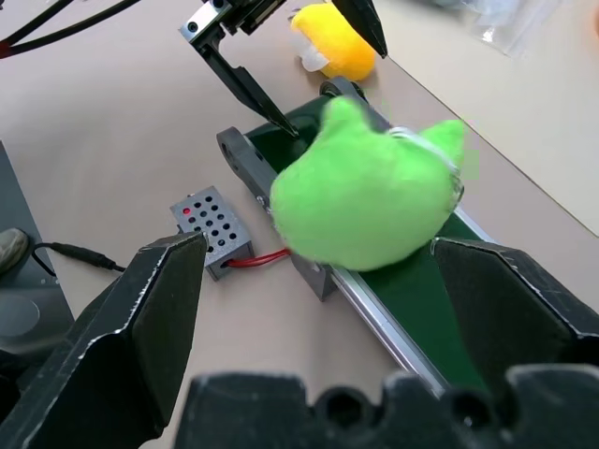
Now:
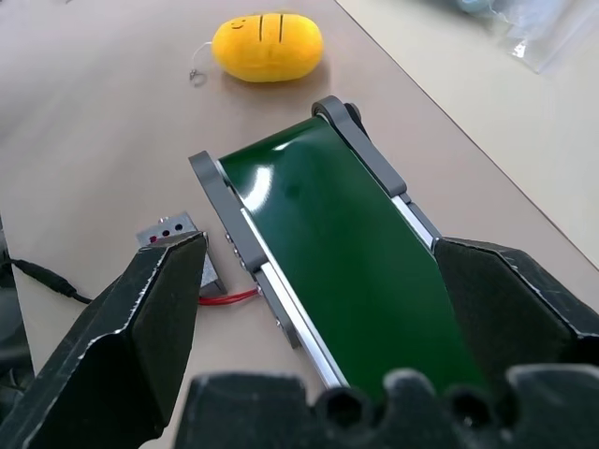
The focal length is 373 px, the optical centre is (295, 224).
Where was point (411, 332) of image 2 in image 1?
[430, 264]
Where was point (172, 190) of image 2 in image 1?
[193, 171]
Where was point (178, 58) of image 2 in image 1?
[181, 53]
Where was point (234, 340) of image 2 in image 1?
[267, 296]
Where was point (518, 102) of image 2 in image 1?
[492, 81]
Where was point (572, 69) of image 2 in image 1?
[534, 51]
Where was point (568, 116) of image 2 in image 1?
[535, 91]
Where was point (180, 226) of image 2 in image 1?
[210, 198]
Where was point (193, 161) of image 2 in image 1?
[223, 136]
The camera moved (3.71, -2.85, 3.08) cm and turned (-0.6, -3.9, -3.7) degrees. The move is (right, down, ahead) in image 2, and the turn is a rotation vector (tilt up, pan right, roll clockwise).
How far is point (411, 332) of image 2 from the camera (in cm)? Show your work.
In image 1: (430, 264)
Lens distortion: small
Without the rotation = (430, 264) rotated by (0.6, 3.9, 3.7) degrees = (456, 271)
Shift in y = 271 − 332 = -61 px
Pixels from centre = 271 − 224 = 47 px
Depth = (focal length × move down − pixels from centre × move ahead) / shift = (373 × (-2.85) − 47 × 3.08) / (-61) = (-1063.05 − 144.76) / (-61) = -1207.81 / (-61) = 19.8 cm
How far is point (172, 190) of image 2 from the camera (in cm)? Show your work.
In image 1: (193, 171)
Lens distortion: small
Without the rotation = (193, 171) rotated by (0.6, 3.9, 3.7) degrees = (223, 162)
Shift in x = 223 − 172 = 51 px
Pixels from centre = 223 − 295 = -72 px
Depth = (focal length × move right − pixels from centre × move ahead) / shift = (373 × 3.71 − (-72) × 3.08) / 51 = (1383.83 − (-221.76)) / 51 = 1605.59 / 51 = 31.5 cm
